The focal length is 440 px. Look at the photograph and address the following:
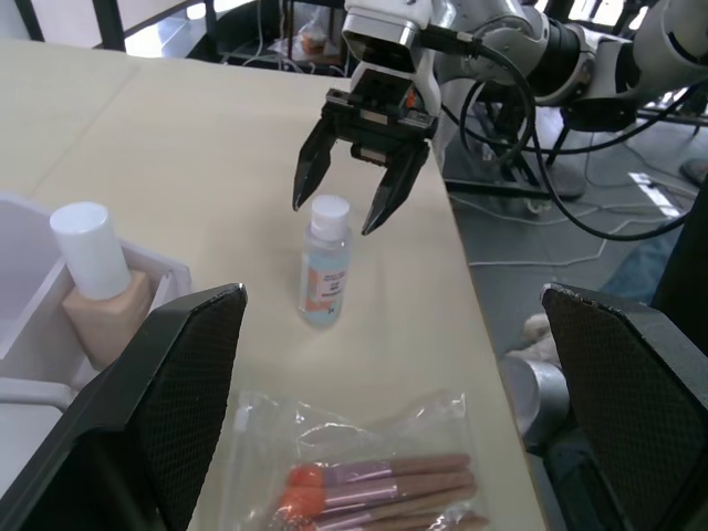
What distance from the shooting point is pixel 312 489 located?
0.802 ft

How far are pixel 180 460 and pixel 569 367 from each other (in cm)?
7.6

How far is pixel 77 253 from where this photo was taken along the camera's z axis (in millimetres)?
204

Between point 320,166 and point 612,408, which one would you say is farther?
point 320,166

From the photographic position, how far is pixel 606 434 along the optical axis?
76 mm

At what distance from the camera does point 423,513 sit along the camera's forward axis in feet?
0.790

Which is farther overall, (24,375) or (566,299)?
(24,375)

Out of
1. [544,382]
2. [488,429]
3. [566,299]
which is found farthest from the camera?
[544,382]

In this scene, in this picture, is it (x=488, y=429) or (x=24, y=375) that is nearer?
(x=24, y=375)

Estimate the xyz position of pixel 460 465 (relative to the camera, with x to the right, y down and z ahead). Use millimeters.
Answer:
(66, 125, 265)

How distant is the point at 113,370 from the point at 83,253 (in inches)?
6.69

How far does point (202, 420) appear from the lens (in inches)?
2.95

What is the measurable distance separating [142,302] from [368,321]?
0.548ft

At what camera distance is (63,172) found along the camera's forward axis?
17.57 inches

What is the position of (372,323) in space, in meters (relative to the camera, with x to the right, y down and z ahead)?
(0.015, 0.048, 0.342)

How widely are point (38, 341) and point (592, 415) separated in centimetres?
23.8

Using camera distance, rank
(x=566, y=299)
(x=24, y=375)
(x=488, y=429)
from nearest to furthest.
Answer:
1. (x=566, y=299)
2. (x=24, y=375)
3. (x=488, y=429)

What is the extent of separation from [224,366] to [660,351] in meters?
0.076

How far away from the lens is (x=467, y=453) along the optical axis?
10.70 inches

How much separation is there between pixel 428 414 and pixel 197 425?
0.241 meters

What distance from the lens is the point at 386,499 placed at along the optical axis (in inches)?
9.62

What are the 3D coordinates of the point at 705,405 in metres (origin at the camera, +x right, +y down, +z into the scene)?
(0.047, 0.019, 0.058)

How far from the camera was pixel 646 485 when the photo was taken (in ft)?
0.216
